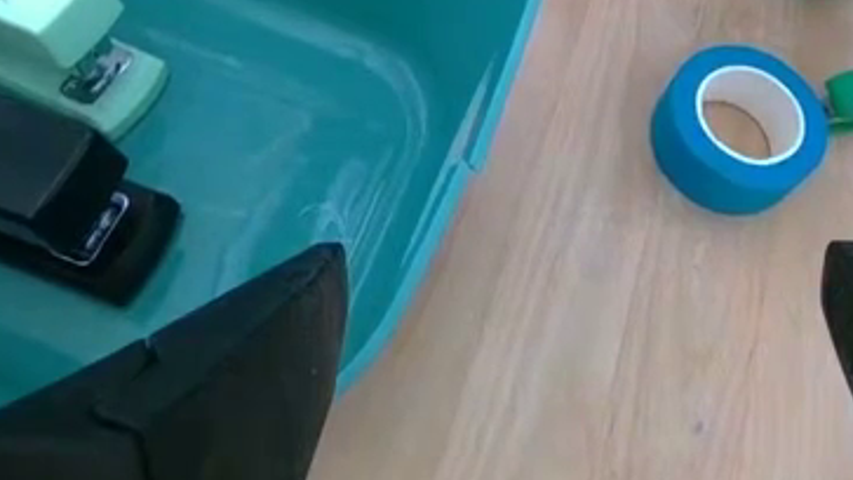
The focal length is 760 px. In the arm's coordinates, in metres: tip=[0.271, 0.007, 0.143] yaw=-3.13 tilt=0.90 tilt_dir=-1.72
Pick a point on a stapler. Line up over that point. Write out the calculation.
Stapler: at (1, 5)
Spot straight below the gripper: (454, 435)
Error right in the picture: about -0.141 m
Error up in the picture: about 0.101 m
Picture right, in the arm's axes = (cos(yaw), sin(yaw)) = (cos(-3.13), sin(-3.13)) = (-1.000, -0.012)
Picture up, in the arm's axes = (-sin(yaw), cos(yaw)) = (0.012, -1.000)
Move = error right * picture right + error up * picture up = -0.141 * (-1.000, -0.012) + 0.101 * (0.012, -1.000) = (0.142, -0.099) m
Target = tip + move = (0.271, 0.007) + (0.142, -0.099) = (0.413, -0.092) m
Distance to move = sqrt(0.142^2 + (-0.099)^2) = 0.173 m
Lined up before the move (within 0.02 m)? 0.173 >= 0.02, so no
